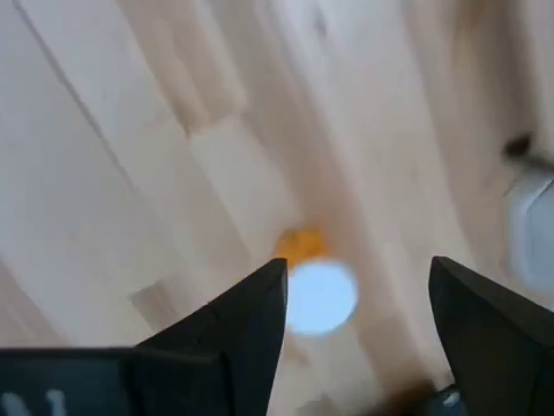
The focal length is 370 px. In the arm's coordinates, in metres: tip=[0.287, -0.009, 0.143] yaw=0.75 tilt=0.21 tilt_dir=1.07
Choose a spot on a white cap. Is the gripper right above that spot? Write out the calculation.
White cap: at (321, 294)
Where the gripper would land: (296, 173)
Offset right in the image ~ 0.005 m
Offset up in the image ~ -0.058 m
Image right, in the arm's axes = (cos(yaw), sin(yaw)) = (cos(0.75), sin(0.75)) = (0.732, 0.682)
Image up, in the arm's axes = (-sin(yaw), cos(yaw)) = (-0.682, 0.732)
Move = offset right * image right + offset up * image up = 0.005 * (0.732, 0.682) + (-0.058) * (-0.682, 0.732) = (0.043, -0.039) m
New position = tip + move = (0.287, -0.009) + (0.043, -0.039) = (0.330, -0.048) m
Distance to move = sqrt(0.043**2 + (-0.039)**2) = 0.058 m
Lined up (within 0.02 m)? 0.058 >= 0.02, so no
